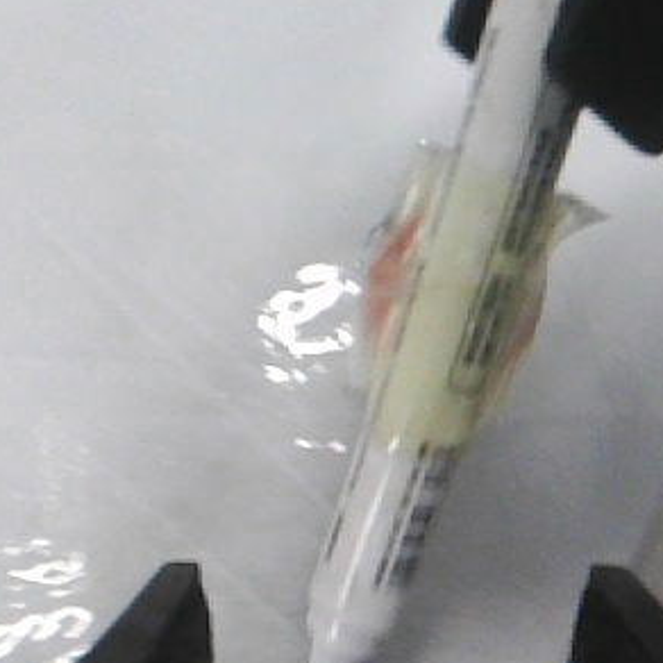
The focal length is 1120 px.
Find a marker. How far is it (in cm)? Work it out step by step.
Position in the image: (487, 228)
Endpoints: (410, 285), (518, 318)
Size in pixels = sqrt((518 - 410)**2 + (318 - 285)**2) = 113 px
Real size ~ 1.7 cm
Depth = focal length * real size / size in pixels = 1120 * 1.7 / 113 = 16.8 cm
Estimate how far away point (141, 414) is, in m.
0.22
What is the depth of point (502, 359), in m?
0.17
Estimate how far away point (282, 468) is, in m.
0.23
